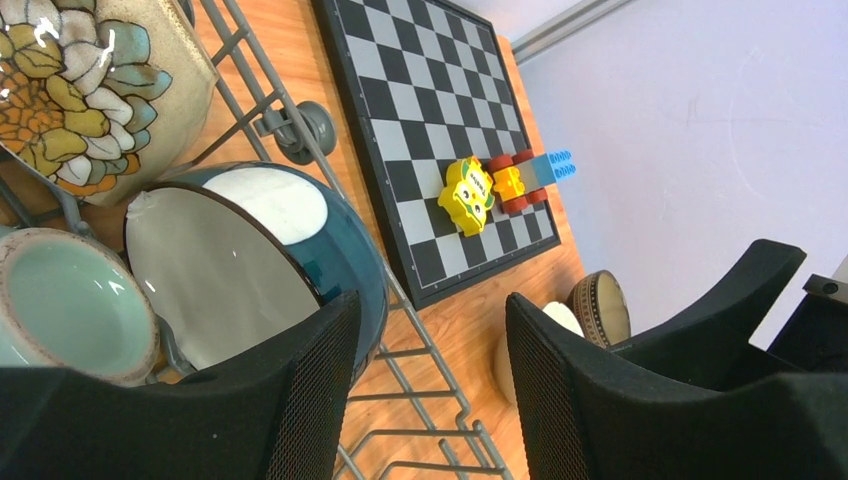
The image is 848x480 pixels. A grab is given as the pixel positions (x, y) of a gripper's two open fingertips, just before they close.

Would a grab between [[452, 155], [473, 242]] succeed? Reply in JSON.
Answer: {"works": true}

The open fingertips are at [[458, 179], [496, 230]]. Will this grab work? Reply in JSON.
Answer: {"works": false, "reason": "finger_hits_object"}

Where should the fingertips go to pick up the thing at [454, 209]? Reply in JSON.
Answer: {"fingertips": [[449, 156], [478, 240]]}

